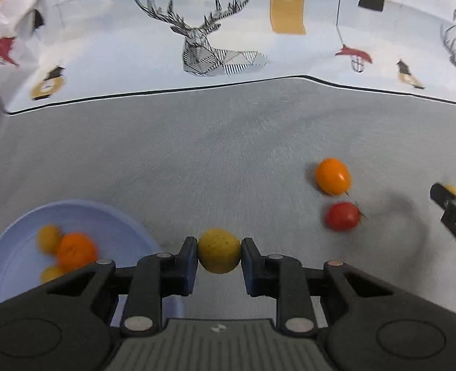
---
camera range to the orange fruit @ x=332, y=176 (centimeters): 26.4
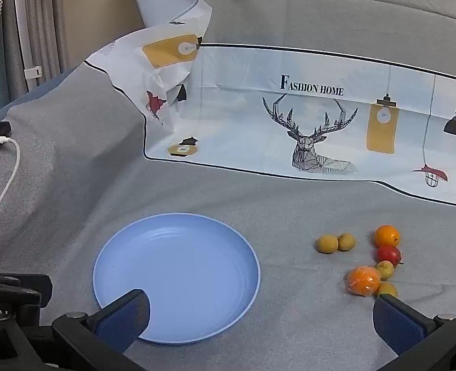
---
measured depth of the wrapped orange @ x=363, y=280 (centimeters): 38.3
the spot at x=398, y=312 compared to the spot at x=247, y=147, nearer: spot at x=398, y=312
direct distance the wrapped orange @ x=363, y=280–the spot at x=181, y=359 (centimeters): 23.4
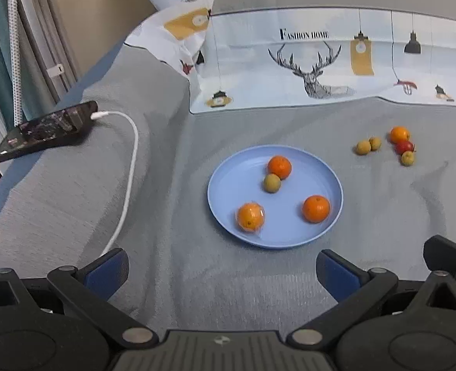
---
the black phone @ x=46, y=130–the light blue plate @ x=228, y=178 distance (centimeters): 28.1
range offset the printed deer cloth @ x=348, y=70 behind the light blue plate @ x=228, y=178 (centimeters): 21.7
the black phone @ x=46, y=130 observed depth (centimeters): 31.0
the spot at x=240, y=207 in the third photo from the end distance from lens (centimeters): 26.3
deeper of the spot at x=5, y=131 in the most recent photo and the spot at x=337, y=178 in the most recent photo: spot at x=5, y=131 in the most recent photo
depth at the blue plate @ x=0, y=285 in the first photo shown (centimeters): 17.9
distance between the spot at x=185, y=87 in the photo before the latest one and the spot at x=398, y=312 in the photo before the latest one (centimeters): 69.0
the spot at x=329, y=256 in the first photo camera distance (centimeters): 24.3
